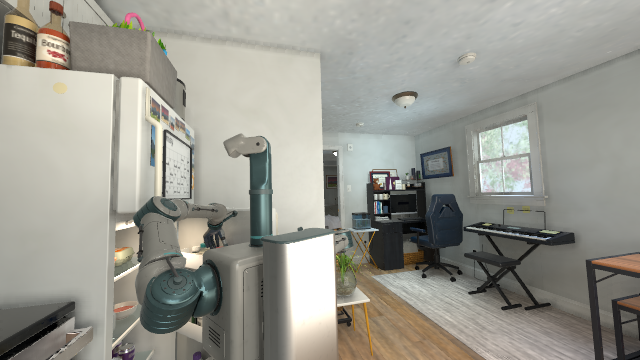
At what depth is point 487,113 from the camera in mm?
3018

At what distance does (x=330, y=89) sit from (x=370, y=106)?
721mm

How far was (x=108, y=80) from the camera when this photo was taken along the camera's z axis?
78.7 cm

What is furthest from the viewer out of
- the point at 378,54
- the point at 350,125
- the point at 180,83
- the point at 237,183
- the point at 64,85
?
the point at 350,125

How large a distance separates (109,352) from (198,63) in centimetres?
155.9

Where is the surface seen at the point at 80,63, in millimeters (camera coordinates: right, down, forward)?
(-837, -407, 800)

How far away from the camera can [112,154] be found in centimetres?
78.1

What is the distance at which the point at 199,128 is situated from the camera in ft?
4.937

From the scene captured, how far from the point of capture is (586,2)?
134.2cm

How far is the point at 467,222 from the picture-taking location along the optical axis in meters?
3.325

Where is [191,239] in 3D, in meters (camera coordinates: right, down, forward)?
(-0.731, 0.338, 1.301)

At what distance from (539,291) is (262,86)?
344.5 cm

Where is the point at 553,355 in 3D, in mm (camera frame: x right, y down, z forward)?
(1699, 1277, 1666)

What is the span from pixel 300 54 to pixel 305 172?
889mm

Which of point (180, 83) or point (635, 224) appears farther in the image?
point (635, 224)

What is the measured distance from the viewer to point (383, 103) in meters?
2.782

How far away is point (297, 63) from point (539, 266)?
3.206 meters

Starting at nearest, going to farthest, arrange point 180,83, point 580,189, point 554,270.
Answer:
point 180,83
point 580,189
point 554,270

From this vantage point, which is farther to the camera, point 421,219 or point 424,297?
point 421,219

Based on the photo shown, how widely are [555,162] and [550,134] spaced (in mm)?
295

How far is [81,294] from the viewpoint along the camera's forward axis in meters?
0.729

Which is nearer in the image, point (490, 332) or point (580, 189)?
point (490, 332)

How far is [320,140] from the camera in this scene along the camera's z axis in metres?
1.711
